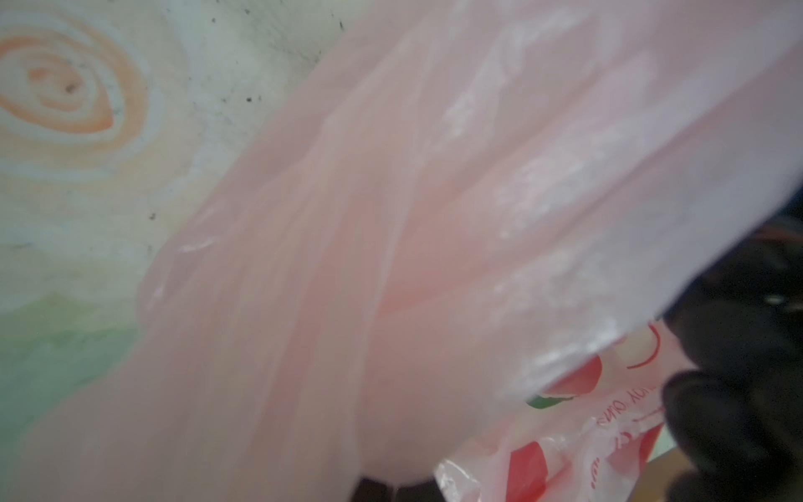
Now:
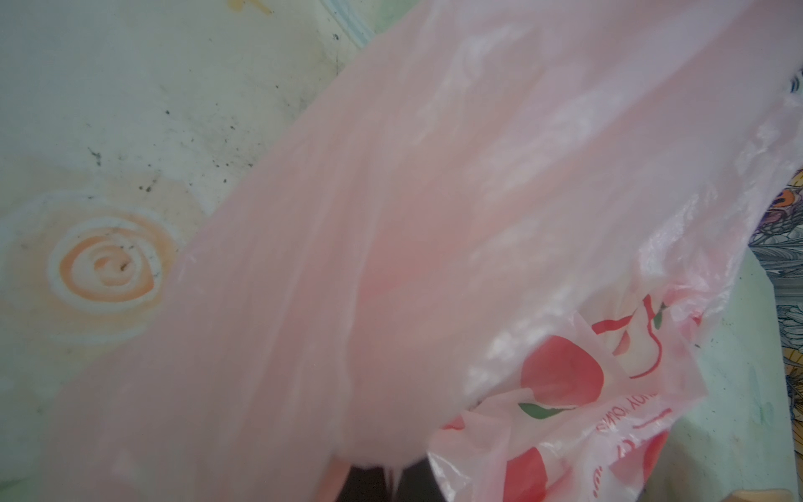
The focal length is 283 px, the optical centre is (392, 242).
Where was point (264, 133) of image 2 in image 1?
out of view
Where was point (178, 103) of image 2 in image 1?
out of view
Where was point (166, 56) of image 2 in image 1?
out of view
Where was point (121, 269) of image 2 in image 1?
[67, 90]
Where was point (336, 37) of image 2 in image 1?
out of view
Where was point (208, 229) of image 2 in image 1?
[188, 73]
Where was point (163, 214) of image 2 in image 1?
[129, 37]
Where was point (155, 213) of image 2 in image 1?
[118, 33]
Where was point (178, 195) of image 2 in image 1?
[150, 19]
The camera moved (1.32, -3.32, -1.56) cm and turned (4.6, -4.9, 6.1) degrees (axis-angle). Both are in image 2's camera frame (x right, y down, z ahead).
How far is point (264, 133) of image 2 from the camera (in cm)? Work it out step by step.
In image 1: out of view, so can't triangulate
Estimated depth ≈ 13.9 cm
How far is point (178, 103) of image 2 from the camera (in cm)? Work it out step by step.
In image 1: out of view, so can't triangulate
Estimated depth ≈ 12.3 cm
